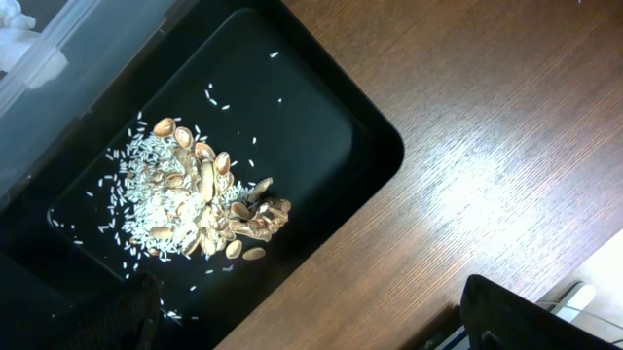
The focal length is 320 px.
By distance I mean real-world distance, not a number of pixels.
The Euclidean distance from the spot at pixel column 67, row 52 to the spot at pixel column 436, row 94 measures 305 mm.
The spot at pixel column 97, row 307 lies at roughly 70 mm from the camera.
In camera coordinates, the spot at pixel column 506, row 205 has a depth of 308 mm.
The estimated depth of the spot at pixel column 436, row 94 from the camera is 280 mm.
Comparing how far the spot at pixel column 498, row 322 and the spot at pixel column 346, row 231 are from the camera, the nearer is the spot at pixel column 498, row 322.
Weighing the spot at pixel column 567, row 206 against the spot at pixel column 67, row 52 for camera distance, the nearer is the spot at pixel column 67, row 52.
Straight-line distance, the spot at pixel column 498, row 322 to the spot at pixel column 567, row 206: 321 mm.
